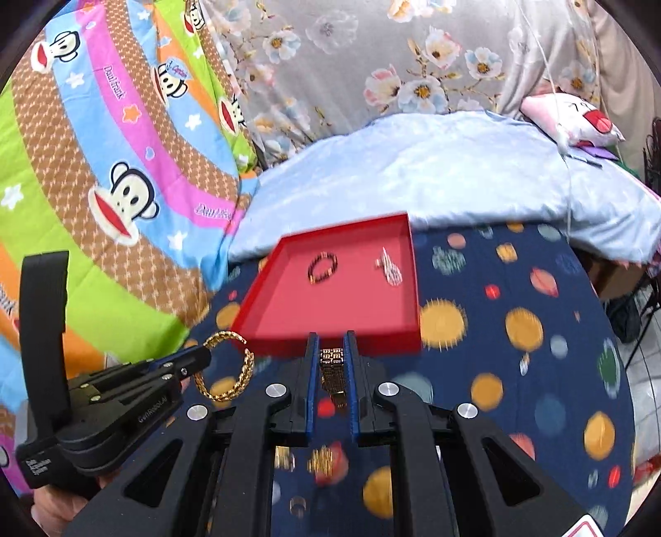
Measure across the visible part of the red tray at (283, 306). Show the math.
Real size ≈ 25.1 cm
Edges: (245, 296), (416, 282)
Size in the image = √((416 - 245)² + (296 - 282)²) = 172 px
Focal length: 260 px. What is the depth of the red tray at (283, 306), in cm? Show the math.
Depth = focal length × real size / size in the image = 260 × 25.1 / 172 = 37.9 cm
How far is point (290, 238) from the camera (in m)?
0.480
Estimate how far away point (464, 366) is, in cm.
23.0
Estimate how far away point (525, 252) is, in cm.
31.2
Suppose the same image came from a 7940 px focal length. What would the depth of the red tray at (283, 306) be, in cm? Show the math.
Depth = focal length × real size / size in the image = 7940 × 25.1 / 172 = 1158.7 cm
